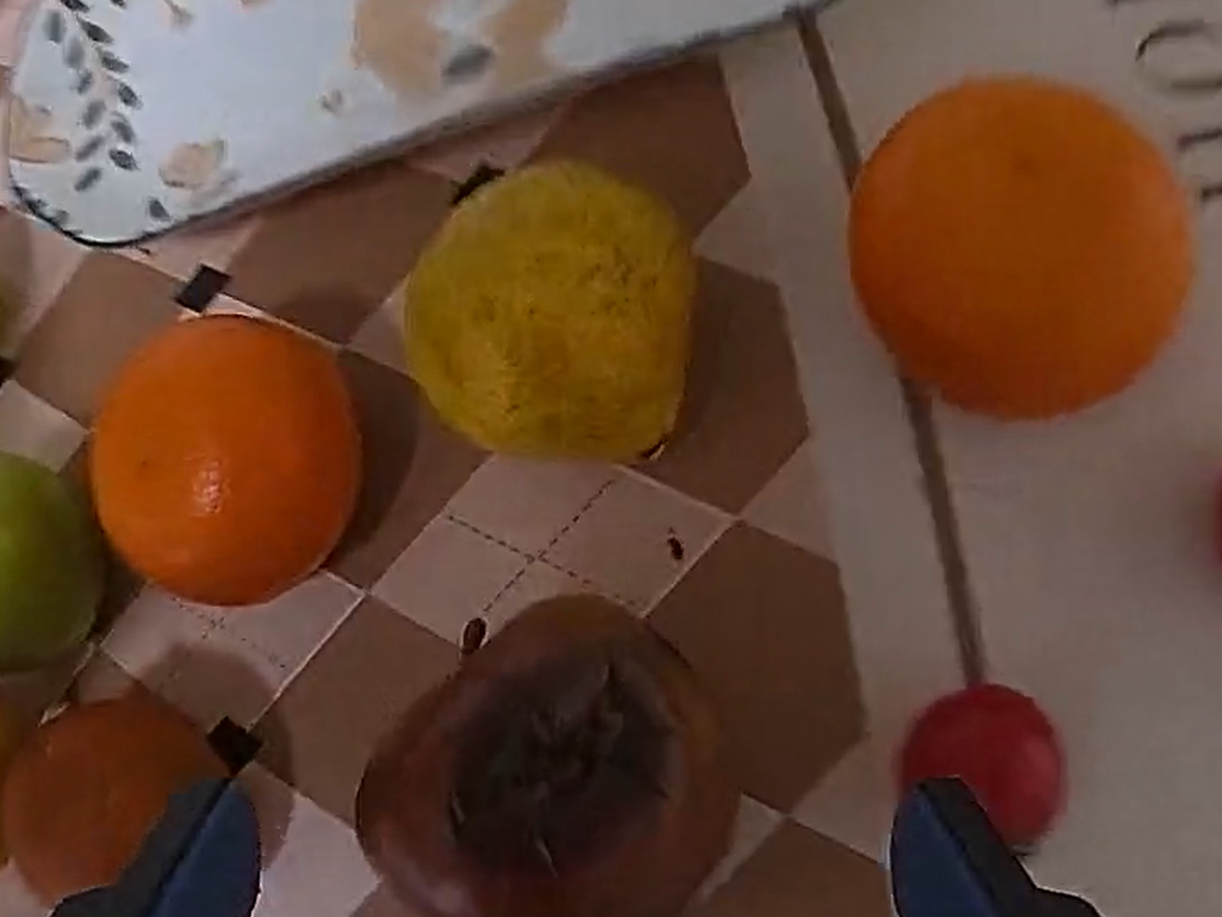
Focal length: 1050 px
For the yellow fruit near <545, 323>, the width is 5.1 centimetres.
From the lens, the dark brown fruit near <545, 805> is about 15.0 centimetres away.
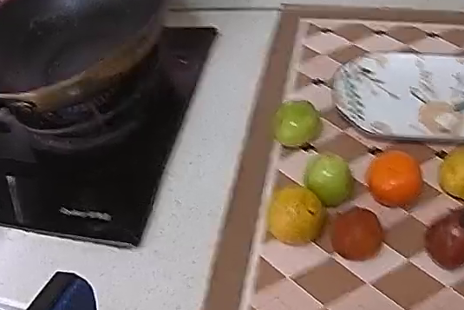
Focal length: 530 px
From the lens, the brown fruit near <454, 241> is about 50.3 centimetres away.
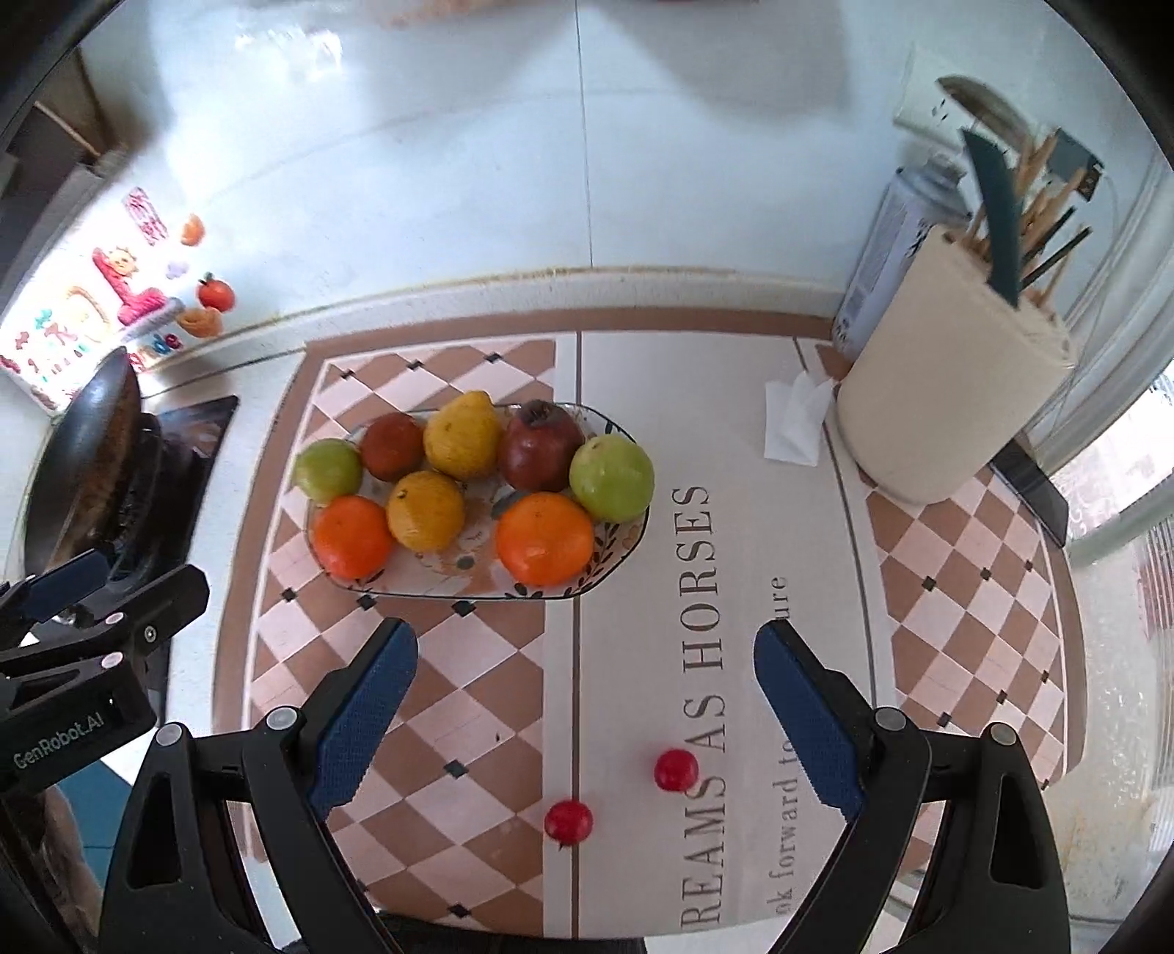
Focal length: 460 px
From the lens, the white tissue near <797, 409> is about 34.8 centimetres away.
